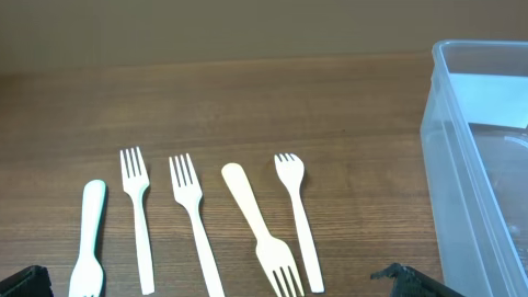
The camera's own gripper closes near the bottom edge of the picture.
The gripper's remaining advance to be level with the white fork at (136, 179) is 25.5 centimeters.
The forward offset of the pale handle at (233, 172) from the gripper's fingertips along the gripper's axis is 25.5 centimeters.
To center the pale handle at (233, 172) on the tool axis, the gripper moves 1.1 centimeters to the right and 10.5 centimeters down.
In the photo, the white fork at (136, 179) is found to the left of the gripper.
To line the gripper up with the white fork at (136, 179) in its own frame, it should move 9.2 centimeters to the left and 11.3 centimeters down.
